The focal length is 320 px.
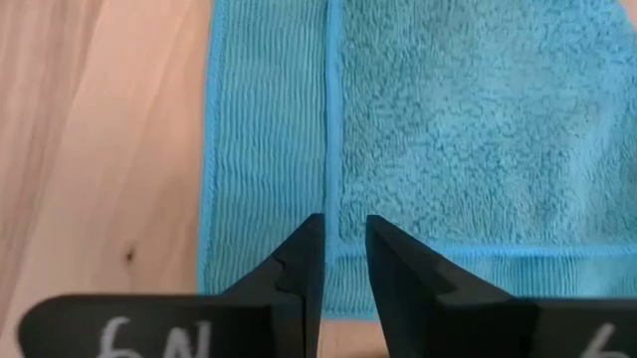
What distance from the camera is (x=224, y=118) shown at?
0.366 feet

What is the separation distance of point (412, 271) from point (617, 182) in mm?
137

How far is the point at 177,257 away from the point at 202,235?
0.037ft

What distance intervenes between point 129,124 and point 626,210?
0.684 ft

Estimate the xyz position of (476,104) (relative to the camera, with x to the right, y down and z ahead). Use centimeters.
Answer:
(6.6, -3.0, 13.4)

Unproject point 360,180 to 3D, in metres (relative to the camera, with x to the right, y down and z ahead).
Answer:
(0.017, 0.001, 0.123)

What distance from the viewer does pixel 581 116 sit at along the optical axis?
0.141m

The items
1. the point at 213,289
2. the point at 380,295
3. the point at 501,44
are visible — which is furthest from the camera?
the point at 501,44

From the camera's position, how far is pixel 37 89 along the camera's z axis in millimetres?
102

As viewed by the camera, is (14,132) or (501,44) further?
(501,44)

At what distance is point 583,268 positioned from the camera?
0.141 metres

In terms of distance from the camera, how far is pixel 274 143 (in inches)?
4.56

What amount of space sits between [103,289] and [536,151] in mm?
176

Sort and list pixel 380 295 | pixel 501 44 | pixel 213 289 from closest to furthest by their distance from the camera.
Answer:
pixel 380 295, pixel 213 289, pixel 501 44

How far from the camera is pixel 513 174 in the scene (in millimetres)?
136

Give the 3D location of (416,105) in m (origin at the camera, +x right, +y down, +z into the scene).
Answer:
(0.040, -0.029, 0.129)

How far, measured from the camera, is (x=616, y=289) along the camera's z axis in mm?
143

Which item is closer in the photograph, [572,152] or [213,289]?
[213,289]

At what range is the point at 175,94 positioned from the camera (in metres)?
0.111

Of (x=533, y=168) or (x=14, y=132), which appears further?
(x=533, y=168)

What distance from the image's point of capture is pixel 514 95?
13.7 centimetres

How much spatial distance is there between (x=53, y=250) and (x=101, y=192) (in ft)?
0.075

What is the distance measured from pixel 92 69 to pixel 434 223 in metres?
0.135
